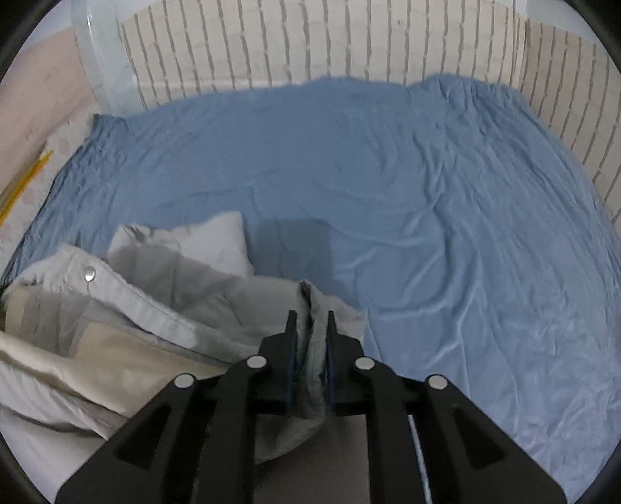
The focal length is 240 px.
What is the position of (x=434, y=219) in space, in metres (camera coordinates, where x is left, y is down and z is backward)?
(-0.184, -0.054, -0.322)

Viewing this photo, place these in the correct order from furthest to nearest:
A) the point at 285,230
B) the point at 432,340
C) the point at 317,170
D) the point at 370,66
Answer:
1. the point at 370,66
2. the point at 317,170
3. the point at 285,230
4. the point at 432,340

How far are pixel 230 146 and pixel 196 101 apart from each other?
0.50m

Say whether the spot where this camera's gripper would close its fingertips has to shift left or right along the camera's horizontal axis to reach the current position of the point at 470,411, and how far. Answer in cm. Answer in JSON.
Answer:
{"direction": "right", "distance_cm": 4.5}

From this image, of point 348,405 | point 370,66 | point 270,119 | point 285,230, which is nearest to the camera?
point 348,405

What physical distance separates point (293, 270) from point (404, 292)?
138 millimetres

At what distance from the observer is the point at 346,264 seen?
0.974 feet

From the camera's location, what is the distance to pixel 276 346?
0.289ft

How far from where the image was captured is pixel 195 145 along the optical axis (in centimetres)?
50.6

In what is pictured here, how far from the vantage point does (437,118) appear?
20.80 inches

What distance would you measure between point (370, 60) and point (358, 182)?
0.71 meters

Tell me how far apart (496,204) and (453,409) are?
42.9 centimetres

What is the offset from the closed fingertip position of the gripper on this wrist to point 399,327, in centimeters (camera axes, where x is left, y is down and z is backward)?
(-9.6, 4.3, -11.6)

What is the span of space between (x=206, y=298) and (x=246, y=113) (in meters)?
0.58

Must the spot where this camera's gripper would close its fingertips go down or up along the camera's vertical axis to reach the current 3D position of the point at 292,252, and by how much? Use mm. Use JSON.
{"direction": "up", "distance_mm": 40}

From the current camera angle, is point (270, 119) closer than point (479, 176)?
No

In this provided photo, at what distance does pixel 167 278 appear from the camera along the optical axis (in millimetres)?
226

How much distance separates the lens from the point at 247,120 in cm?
55.6

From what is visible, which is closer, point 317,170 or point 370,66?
point 317,170

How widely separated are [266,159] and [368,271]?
30.2cm

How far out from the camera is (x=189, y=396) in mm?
56

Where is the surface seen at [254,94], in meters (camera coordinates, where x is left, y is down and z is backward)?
(0.197, -0.560, -0.681)

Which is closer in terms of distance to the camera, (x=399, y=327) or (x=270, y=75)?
(x=399, y=327)

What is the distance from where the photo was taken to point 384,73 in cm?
71.3

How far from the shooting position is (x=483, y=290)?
0.836 ft

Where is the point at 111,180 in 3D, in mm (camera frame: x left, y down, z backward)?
(556, -208, -472)

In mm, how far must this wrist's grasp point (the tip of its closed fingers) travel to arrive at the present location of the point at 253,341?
87
